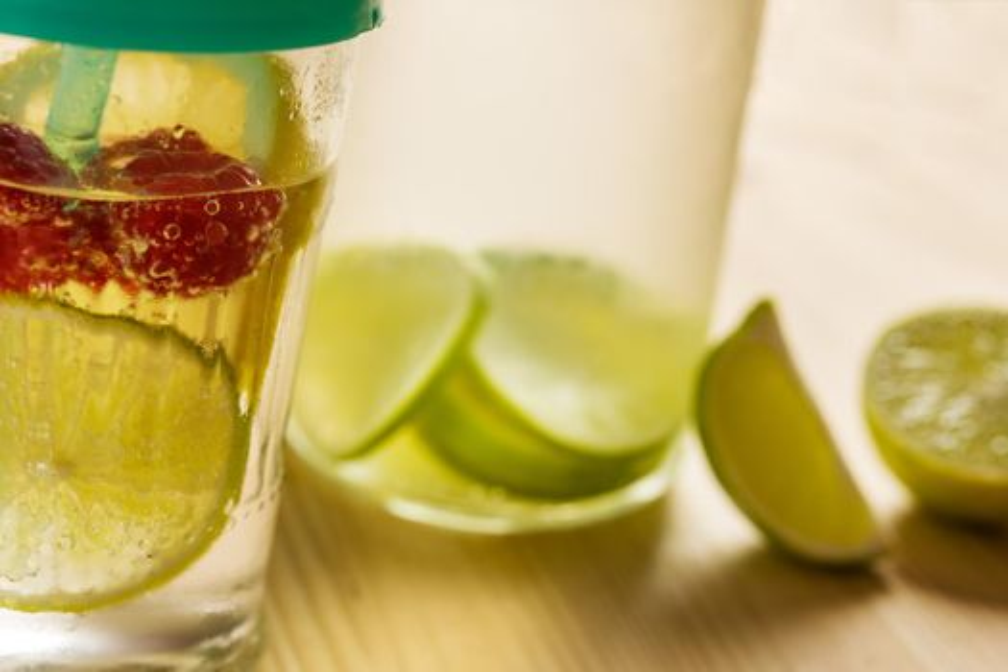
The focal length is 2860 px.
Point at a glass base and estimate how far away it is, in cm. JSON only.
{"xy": [479, 502], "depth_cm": 53.8}
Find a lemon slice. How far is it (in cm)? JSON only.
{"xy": [780, 448], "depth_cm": 54.4}
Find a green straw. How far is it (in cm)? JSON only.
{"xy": [79, 102], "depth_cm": 43.7}
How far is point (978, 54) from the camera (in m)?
0.690
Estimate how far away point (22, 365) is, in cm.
45.0
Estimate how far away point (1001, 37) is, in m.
0.678
